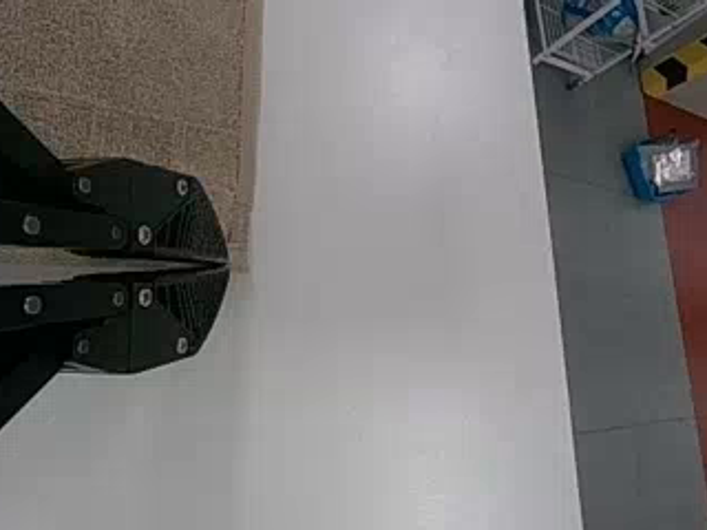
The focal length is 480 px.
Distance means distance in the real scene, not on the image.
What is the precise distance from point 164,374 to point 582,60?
181.4 centimetres

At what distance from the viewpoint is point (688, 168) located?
1.69 meters

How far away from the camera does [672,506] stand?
1482 millimetres

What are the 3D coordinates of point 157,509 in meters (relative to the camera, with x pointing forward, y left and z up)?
(0.189, 0.074, -0.094)

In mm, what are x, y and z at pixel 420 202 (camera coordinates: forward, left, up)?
(273, -39, 36)

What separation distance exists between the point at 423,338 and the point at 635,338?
1618 mm

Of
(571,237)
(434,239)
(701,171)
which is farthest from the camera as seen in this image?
(701,171)

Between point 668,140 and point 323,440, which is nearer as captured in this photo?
point 323,440

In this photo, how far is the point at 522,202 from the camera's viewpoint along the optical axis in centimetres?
30.9

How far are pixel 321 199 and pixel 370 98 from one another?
0.07 metres

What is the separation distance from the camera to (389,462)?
0.23 m

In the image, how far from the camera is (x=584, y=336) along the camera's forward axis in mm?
1454

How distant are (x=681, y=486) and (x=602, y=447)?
42.2 cm

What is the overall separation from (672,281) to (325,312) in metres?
1.95

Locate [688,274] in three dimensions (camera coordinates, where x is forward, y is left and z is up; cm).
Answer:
(179.2, -132.5, -4.0)

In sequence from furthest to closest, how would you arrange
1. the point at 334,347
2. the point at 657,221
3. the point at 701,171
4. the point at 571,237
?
the point at 701,171 → the point at 657,221 → the point at 571,237 → the point at 334,347

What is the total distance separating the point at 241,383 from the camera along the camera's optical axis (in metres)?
0.21

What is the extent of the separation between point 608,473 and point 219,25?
5.265 feet

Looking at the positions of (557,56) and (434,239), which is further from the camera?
(557,56)

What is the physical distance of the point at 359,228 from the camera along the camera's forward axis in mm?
252

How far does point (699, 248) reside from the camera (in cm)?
187.3

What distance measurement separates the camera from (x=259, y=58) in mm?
246

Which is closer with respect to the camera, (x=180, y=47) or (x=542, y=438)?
(x=180, y=47)
